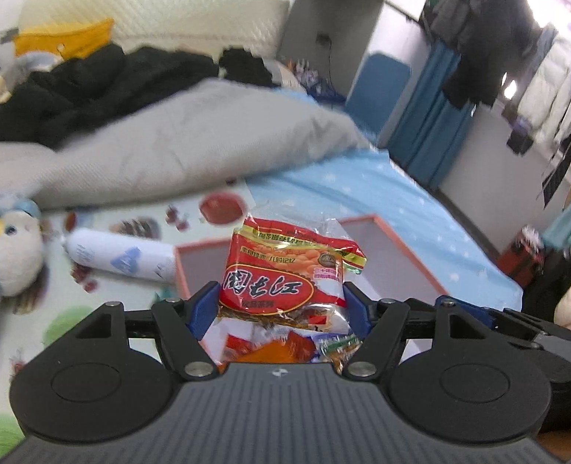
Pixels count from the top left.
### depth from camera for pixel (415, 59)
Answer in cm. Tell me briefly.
From the viewpoint of this photo, pixel (415, 59) is 172.1 cm away.

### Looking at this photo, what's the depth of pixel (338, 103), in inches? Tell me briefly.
In this image, the depth of pixel (338, 103) is roughly 69.4 in.

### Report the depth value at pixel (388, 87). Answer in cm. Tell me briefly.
The distance from the camera to pixel (388, 87) is 148.6 cm.

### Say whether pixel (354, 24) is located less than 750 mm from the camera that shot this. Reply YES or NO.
NO

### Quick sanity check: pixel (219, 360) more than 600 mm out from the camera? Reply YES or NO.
NO

